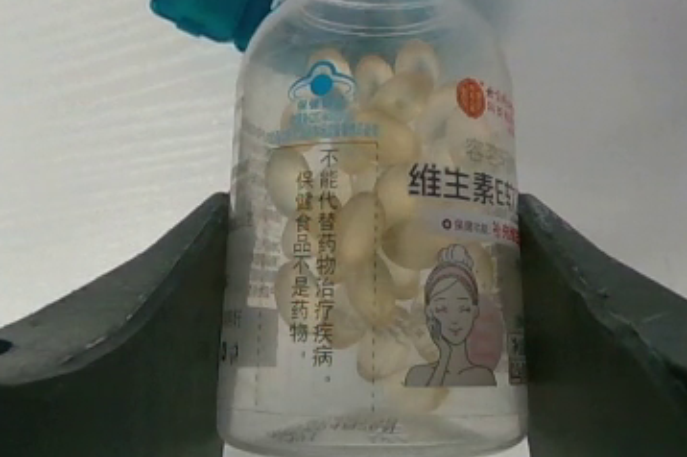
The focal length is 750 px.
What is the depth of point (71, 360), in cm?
7.1
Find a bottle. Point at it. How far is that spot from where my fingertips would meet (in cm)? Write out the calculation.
Where the fingertips would meet: pixel (375, 210), depth ≈ 14.9 cm
Bottle: pixel (369, 342), depth ≈ 10.5 cm
Ahead = object depth − fingertip depth = 10.5 − 14.9 = -4.4 cm
Right of the fingertips ≈ 0.0 cm
Down from the fingertips ≈ 1.3 cm
Total distance = √(ahead² + right² + down²) = √((-4.4)² + 0.0² + 1.3²) = 4.6 cm
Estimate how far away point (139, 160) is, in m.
0.26
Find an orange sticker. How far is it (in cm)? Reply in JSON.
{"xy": [473, 100], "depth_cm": 12.2}
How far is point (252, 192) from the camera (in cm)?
12.1
